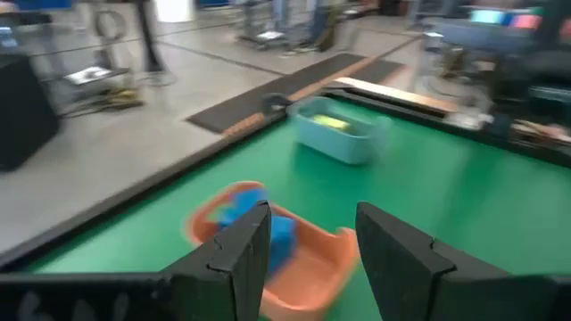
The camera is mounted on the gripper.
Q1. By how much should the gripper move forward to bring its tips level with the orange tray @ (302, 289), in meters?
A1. 0.130 meters

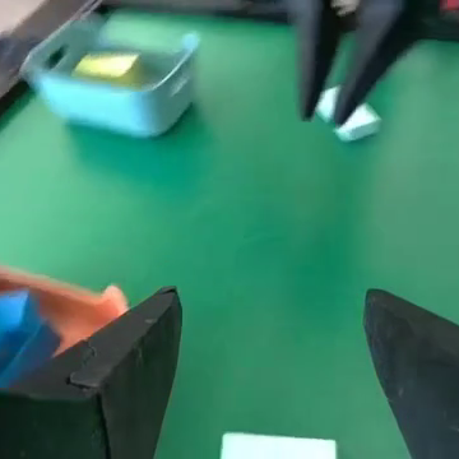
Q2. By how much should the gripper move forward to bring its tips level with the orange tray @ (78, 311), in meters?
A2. 0.139 meters

